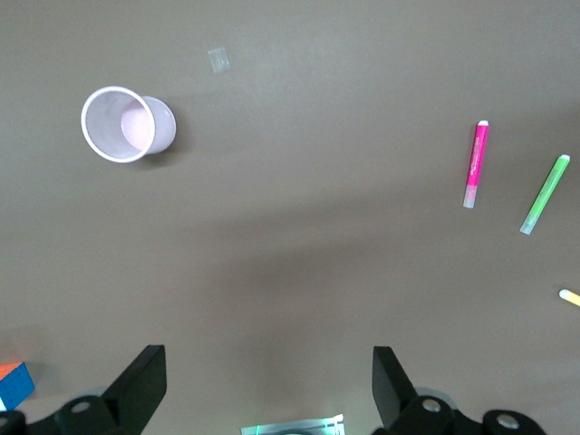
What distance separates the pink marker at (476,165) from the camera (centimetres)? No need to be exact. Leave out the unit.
53
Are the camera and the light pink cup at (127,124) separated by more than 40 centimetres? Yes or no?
yes
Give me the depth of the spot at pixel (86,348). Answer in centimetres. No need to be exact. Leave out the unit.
62
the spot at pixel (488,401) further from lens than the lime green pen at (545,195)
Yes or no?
yes
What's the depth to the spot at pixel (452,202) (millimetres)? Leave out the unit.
558
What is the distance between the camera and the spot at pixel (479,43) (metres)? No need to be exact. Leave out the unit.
0.50
